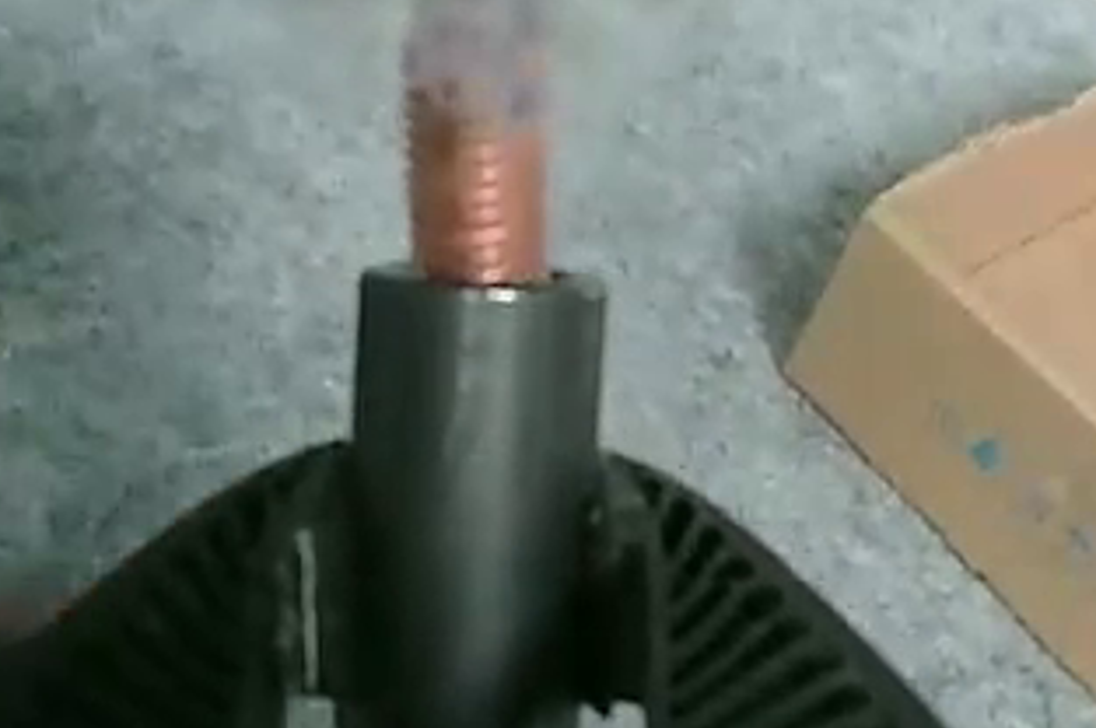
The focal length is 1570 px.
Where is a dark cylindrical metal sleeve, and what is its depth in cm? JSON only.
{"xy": [477, 470], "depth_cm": 11.2}
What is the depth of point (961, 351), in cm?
29.5
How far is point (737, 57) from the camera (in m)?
0.418
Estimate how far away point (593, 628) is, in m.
0.117
